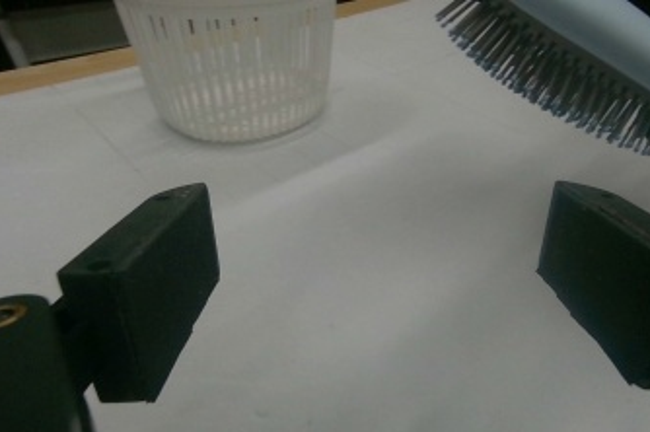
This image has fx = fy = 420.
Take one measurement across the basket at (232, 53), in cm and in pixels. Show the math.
Physical span ≈ 11.9 cm
Edge pixels: (143, 71), (327, 71)
Apparent span = 327 - 143 = 184 px
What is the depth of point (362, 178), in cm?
27.4
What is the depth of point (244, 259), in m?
0.214
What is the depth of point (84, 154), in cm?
27.0
